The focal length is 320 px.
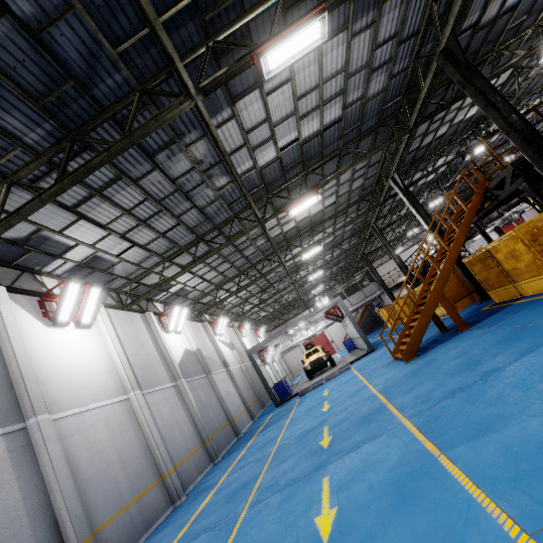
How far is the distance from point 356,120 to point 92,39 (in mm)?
10217

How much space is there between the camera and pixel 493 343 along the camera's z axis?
325 inches

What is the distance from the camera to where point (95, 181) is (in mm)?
9010

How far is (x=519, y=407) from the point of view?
460 centimetres

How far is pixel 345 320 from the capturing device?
25.7 m

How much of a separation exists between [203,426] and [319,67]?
1492 centimetres

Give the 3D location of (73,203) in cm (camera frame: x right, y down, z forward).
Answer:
(-580, -196, 928)

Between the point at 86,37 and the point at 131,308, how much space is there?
453 inches

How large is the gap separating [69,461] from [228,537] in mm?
4902

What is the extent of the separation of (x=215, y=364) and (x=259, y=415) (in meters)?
5.80

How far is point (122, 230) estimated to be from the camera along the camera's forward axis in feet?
37.7

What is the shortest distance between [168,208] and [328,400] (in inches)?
405

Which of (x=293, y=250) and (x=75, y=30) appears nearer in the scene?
(x=75, y=30)

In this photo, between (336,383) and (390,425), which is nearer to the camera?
(390,425)

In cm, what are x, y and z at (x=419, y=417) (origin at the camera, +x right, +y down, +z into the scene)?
(294, 292, 627)

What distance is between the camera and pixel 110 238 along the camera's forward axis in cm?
1152

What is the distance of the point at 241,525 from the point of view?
591cm

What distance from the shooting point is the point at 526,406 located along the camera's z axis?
452 cm

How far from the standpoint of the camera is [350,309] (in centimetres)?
3838

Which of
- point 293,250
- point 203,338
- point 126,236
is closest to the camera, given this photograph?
point 126,236

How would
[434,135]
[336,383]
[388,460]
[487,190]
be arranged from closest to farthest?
[388,460], [487,190], [336,383], [434,135]

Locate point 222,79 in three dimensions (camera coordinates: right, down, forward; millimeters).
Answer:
(-1065, -4124, 7056)
